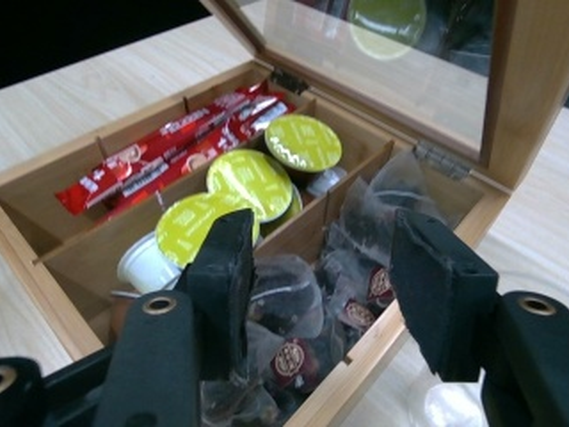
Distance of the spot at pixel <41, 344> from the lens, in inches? 9.4
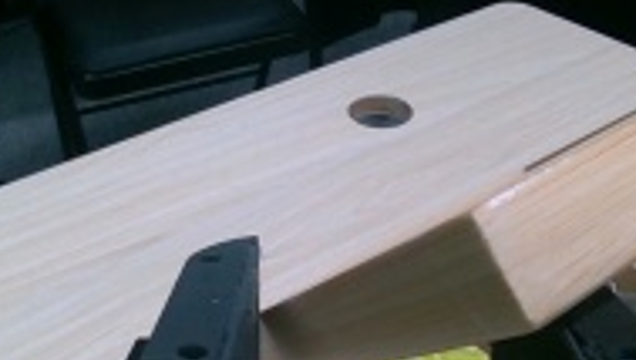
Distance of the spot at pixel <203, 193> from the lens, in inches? 19.3
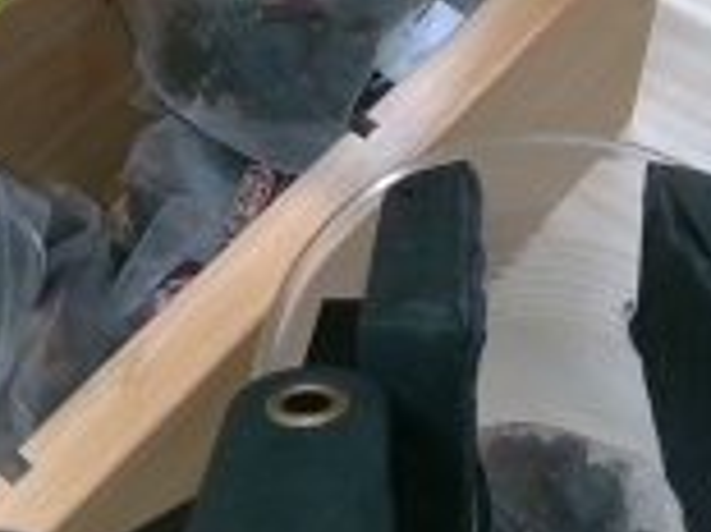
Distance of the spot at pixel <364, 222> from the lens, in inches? 5.8
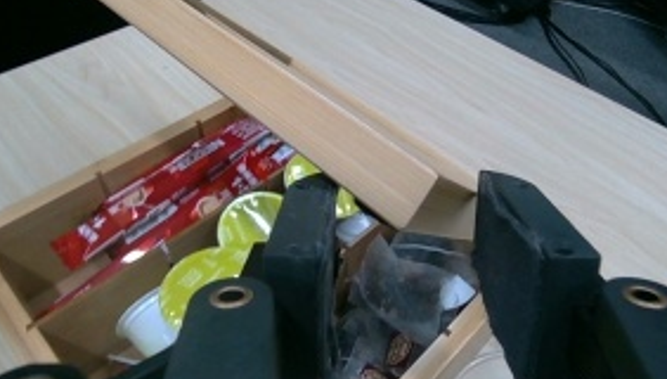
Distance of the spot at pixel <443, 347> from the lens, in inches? 9.6
